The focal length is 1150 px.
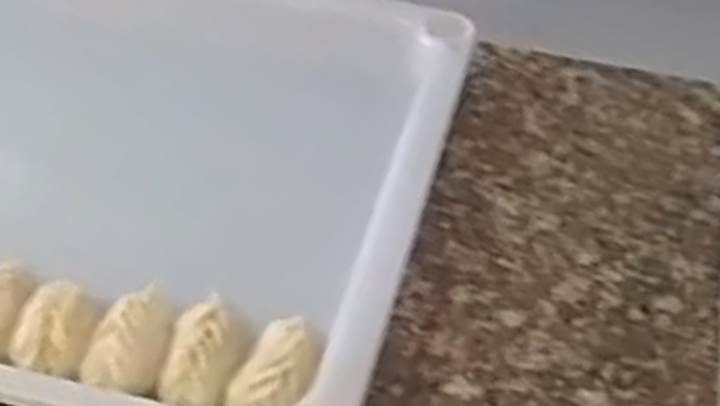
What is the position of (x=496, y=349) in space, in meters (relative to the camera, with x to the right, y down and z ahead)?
(0.057, 0.061, 0.474)

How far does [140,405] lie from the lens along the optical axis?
40.2cm

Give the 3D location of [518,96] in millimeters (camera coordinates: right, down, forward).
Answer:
(81, -54, 587)

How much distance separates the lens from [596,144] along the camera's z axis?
563 millimetres

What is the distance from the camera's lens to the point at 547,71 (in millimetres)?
599

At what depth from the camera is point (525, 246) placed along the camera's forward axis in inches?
20.33

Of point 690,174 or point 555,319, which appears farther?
point 690,174

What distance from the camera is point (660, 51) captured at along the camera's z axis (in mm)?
1976

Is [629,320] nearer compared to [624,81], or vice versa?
[629,320]

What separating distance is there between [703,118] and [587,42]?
148.8 cm

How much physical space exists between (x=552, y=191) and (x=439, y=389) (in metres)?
0.13

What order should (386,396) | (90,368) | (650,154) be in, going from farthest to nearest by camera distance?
1. (650,154)
2. (386,396)
3. (90,368)

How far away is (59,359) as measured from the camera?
419mm

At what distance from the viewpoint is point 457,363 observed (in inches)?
18.51

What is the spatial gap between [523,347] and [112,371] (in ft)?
0.55

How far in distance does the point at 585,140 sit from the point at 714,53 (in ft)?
4.87

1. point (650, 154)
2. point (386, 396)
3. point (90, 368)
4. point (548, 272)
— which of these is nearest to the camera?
point (90, 368)

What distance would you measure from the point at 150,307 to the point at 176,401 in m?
0.04

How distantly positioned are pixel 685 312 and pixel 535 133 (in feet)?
0.41

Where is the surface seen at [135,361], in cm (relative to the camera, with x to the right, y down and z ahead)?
(-8.0, 5.7, 41.5)

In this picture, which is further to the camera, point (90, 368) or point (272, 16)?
point (272, 16)

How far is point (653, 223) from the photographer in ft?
1.73

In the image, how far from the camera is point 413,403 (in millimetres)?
454
